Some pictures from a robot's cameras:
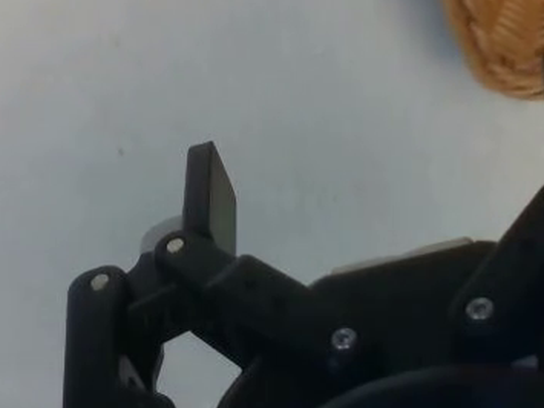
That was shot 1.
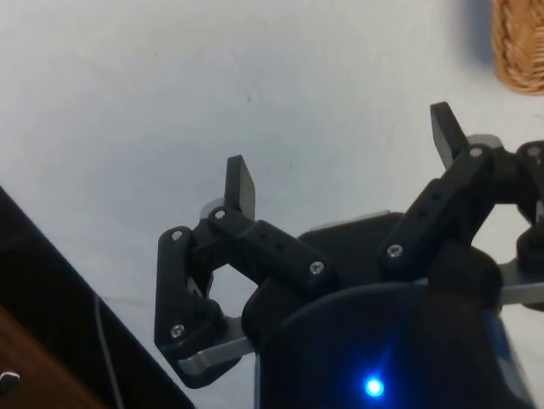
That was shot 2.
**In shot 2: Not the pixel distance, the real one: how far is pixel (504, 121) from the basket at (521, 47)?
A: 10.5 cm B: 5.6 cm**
A

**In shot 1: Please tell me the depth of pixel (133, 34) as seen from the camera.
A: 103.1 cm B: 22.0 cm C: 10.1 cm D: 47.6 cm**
D

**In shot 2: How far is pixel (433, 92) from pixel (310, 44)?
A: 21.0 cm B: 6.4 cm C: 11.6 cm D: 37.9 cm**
C

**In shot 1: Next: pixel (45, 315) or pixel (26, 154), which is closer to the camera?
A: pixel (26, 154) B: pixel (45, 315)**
A

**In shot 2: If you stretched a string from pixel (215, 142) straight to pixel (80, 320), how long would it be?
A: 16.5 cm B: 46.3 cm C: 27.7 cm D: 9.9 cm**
B

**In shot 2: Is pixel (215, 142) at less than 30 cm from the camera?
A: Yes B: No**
B

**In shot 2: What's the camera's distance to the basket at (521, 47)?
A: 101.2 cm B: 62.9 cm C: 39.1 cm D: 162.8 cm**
C

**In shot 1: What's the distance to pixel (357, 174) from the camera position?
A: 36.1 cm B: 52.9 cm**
B

